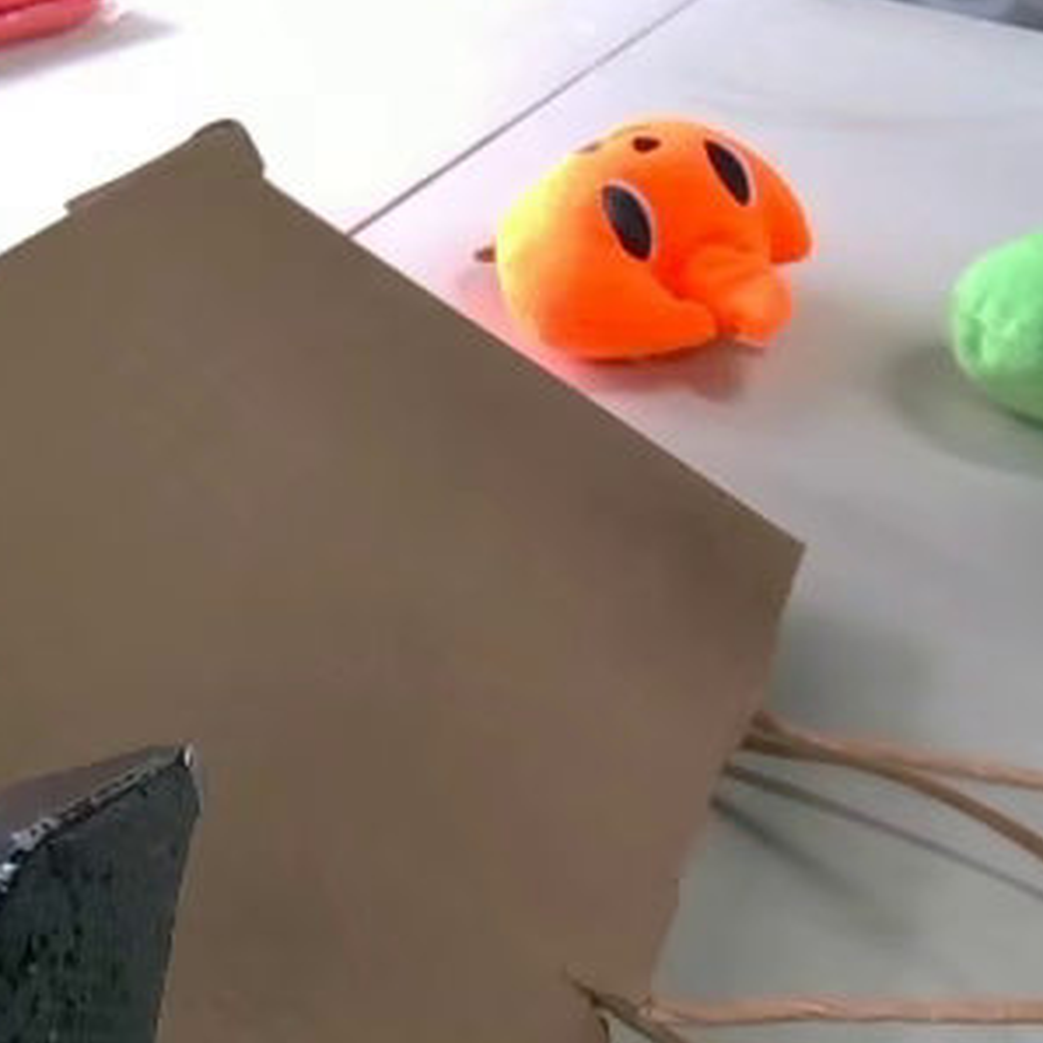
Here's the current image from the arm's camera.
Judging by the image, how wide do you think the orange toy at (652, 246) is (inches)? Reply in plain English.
To fit around the orange toy at (652, 246), the fingers should spread 2.5 inches.
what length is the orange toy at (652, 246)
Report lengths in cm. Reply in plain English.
The true length of the orange toy at (652, 246), not its pixel size, is 8.8 centimetres.
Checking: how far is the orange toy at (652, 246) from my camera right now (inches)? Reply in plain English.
The camera is separated from the orange toy at (652, 246) by 14.3 inches.
